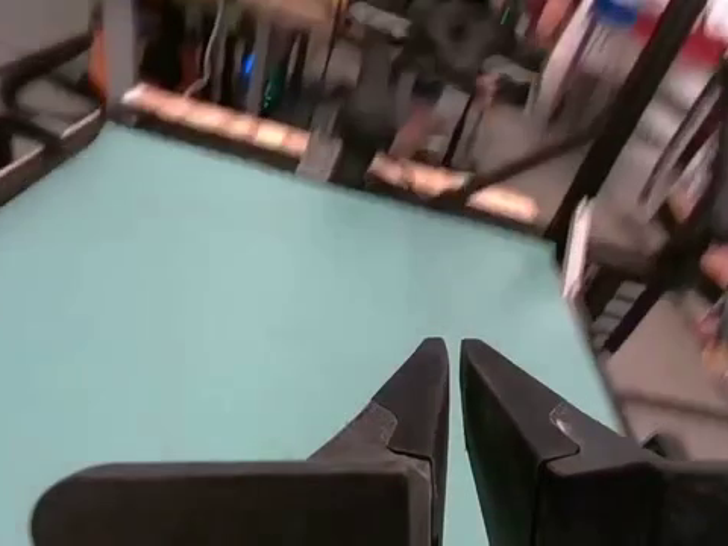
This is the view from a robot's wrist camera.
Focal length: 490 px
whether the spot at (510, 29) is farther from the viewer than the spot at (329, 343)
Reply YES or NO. NO.
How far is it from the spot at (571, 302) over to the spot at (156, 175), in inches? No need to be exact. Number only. 24
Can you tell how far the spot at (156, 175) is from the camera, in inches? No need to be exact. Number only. 27
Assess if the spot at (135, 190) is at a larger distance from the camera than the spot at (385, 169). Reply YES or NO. NO.
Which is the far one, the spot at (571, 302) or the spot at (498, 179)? spot at (498, 179)
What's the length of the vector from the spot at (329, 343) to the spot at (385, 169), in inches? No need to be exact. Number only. 16
